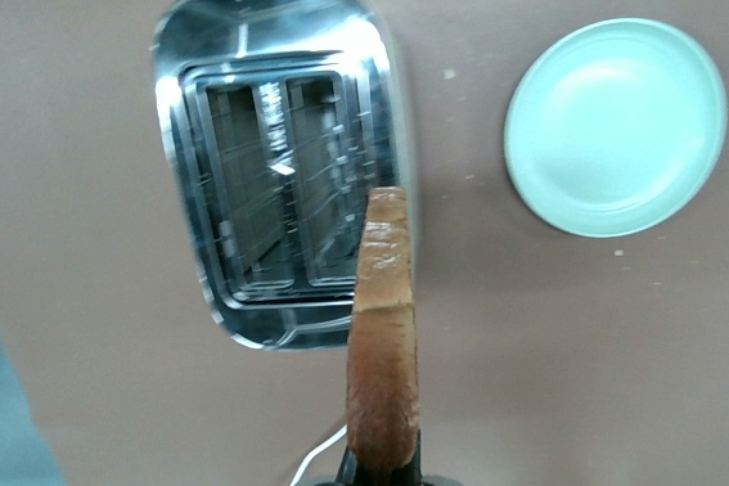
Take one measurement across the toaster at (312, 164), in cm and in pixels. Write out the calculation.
Actual size ≈ 14.9 cm
Edge pixels: (174, 174), (399, 158)
Size in the image = √((399 − 174)² + (174 − 158)²) = 226 px
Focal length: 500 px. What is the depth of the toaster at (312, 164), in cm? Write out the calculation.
Depth = focal length × actual size / size in the image = 500 × 14.9 / 226 = 33.0 cm
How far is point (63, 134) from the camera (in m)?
0.505
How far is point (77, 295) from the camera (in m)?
0.569
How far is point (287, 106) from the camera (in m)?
0.317
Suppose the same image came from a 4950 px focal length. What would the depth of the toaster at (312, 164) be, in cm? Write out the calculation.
Depth = focal length × actual size / size in the image = 4950 × 14.9 / 226 = 326.3 cm
